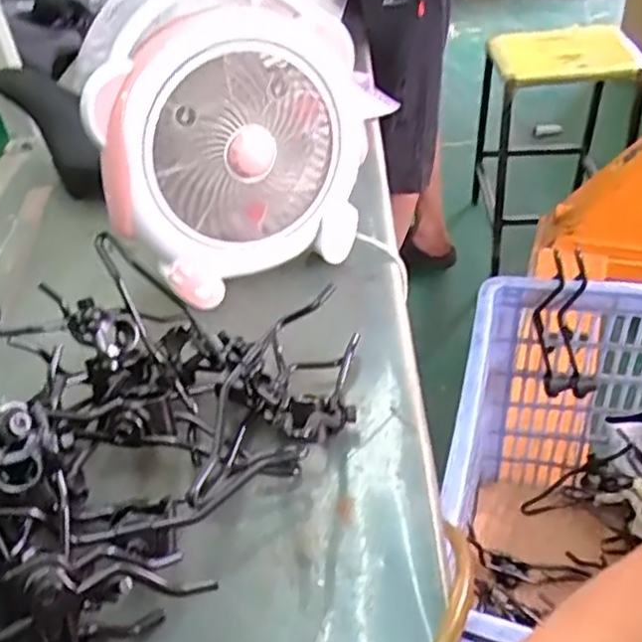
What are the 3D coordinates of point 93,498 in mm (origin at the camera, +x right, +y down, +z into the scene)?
(-171, 134, 522)

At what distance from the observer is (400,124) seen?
1.410 meters

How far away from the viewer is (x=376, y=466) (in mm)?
533

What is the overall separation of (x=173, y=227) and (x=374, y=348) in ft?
0.689

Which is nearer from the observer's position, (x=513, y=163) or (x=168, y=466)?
(x=168, y=466)

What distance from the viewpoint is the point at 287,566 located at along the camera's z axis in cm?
47.5

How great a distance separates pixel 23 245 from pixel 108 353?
36.9 cm

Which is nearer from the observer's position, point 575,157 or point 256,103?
point 256,103

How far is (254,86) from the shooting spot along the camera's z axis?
607 millimetres

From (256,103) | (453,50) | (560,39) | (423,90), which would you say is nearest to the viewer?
(256,103)

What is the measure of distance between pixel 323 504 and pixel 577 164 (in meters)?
1.727

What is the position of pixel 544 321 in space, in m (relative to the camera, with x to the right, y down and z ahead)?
(0.289, 0.001, 0.917)

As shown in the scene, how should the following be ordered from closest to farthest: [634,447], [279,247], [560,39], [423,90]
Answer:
[279,247] < [634,447] < [423,90] < [560,39]

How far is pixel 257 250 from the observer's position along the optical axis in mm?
672

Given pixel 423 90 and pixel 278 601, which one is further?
pixel 423 90

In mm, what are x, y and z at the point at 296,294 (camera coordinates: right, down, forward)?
(-25, -27, 711)

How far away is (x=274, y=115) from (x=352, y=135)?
0.106m

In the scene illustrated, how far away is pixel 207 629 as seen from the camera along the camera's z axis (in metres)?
0.443

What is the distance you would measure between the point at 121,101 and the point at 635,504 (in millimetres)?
816

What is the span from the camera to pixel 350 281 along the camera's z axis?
690mm

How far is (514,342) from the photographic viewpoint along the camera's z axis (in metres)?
0.948

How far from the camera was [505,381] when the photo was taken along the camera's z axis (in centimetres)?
101.6

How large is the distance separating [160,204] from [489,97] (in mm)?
1354
